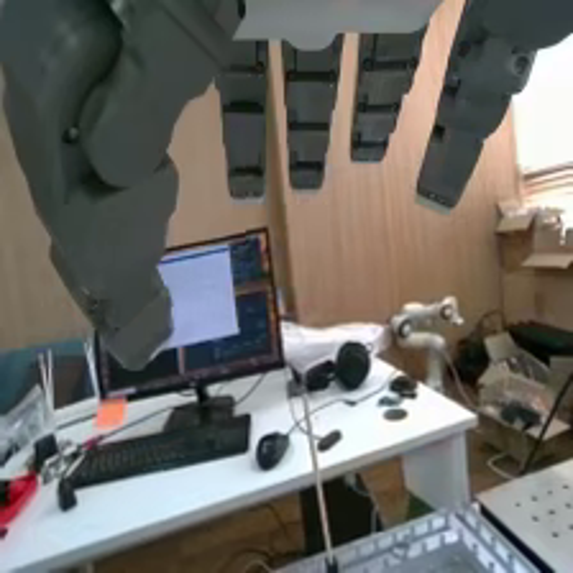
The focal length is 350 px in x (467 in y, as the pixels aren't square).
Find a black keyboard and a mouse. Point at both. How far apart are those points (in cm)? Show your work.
Black keyboard: at (190, 446), depth ≈ 86.1 cm
Mouse: at (272, 448), depth ≈ 75.6 cm
Difference across the image ≈ 21.0 cm
Depth difference = 86.1 − 75.6 = 10.5 cm
Total distance = √(difference across the image² + depth difference²) = √(21.0² + 10.5²) = 23.5 cm
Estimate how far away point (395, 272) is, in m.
2.83
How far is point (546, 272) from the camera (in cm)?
267.4
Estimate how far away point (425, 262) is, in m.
2.90
